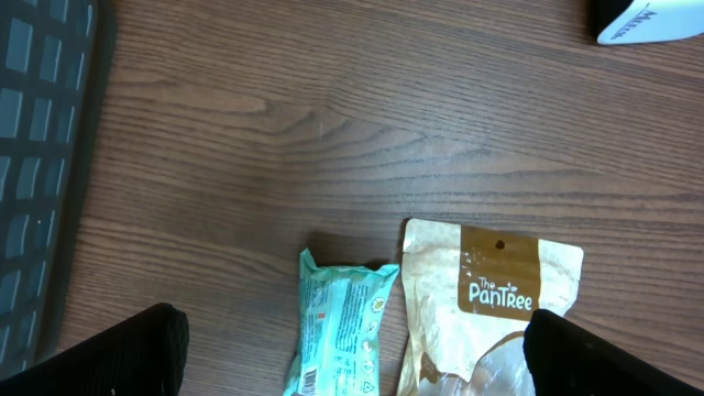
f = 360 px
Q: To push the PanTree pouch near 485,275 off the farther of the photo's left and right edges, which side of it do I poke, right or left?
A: right
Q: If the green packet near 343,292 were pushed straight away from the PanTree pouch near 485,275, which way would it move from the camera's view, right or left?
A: left
